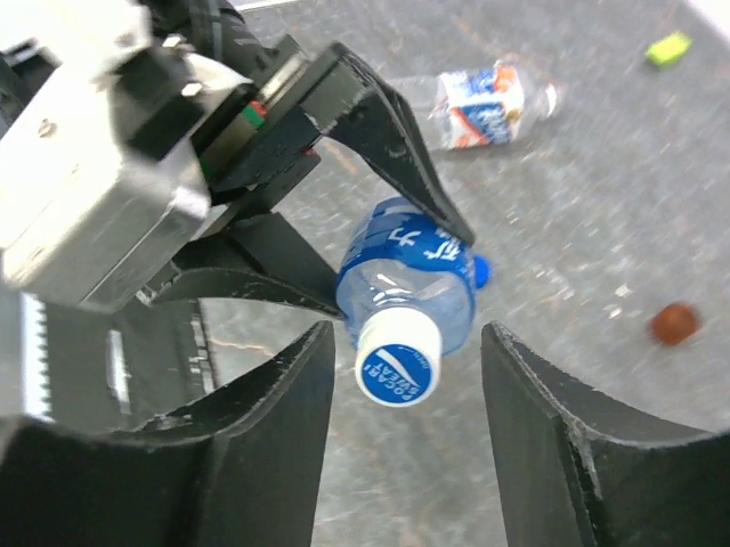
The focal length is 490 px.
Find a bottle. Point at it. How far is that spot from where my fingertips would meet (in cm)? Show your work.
Where the fingertips would meet: at (407, 330), depth: about 15.0 cm
Bottle: at (480, 107), depth: about 46.0 cm
Ahead = object depth - fingertip depth = 46.0 - 15.0 = 31.0 cm
Right of the fingertips: about 6.5 cm
Down from the fingertips: about -17.3 cm
Total distance = sqrt(ahead^2 + right^2 + down^2) = sqrt(31.0^2 + 6.5^2 + (-17.3)^2) = 36.1 cm
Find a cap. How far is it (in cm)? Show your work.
Pixel: (399, 339)
Opposite edges: (394, 406), (402, 308)
Span in pixels = sqrt((402 - 394)^2 + (406 - 308)^2) = 98 px
Actual span: about 3.5 cm
Depth = focal length * actual span / span in pixels = 490 * 3.5 / 98 = 17.5 cm
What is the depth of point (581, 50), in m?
0.605
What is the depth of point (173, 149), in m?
0.113
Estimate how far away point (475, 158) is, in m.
0.506
